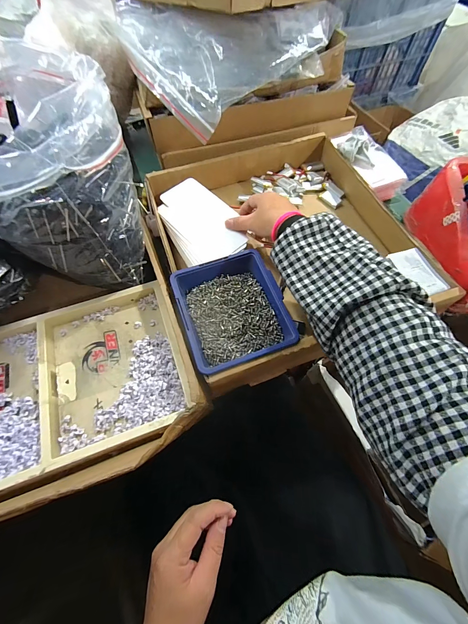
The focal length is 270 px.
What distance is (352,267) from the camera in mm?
267

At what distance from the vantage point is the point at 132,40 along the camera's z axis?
0.408 metres

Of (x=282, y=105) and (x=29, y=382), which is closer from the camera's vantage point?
(x=29, y=382)

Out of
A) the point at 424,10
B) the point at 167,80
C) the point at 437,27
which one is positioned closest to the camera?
the point at 167,80

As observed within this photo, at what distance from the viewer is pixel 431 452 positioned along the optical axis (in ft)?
0.608

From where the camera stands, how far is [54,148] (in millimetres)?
247

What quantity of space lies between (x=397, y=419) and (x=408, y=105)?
176.6cm

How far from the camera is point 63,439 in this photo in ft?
1.012

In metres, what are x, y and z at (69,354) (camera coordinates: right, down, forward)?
(-0.218, 0.057, 0.362)

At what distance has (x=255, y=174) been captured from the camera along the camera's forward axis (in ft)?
1.685

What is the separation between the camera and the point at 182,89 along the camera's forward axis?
38.7 centimetres

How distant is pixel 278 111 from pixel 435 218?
1.048 feet

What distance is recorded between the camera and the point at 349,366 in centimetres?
25.3

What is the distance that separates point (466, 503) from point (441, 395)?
6.2 centimetres

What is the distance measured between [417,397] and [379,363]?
0.117ft

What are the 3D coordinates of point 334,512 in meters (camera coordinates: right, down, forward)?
(0.148, 0.296, 0.403)

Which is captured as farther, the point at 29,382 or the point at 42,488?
the point at 29,382

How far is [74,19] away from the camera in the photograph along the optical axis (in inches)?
16.02

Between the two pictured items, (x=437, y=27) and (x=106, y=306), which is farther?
(x=437, y=27)

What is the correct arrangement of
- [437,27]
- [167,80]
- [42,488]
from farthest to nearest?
1. [437,27]
2. [167,80]
3. [42,488]

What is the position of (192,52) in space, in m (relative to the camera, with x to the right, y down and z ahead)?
(-0.061, -0.382, 0.402)

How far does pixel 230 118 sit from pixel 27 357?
0.482 metres

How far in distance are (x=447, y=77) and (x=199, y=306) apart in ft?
5.964
